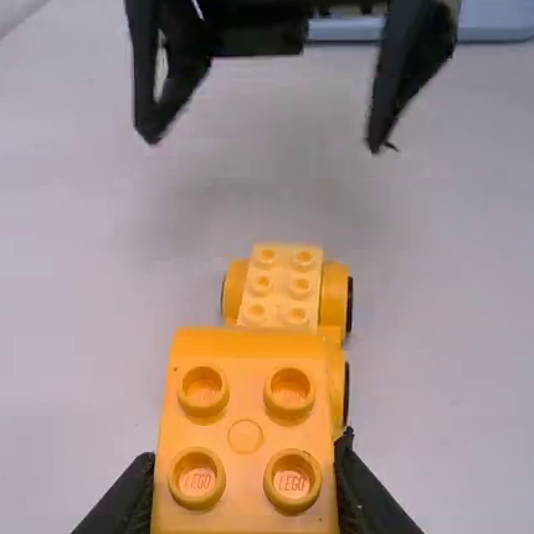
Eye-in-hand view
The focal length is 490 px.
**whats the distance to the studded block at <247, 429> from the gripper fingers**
I estimate 1.2cm.

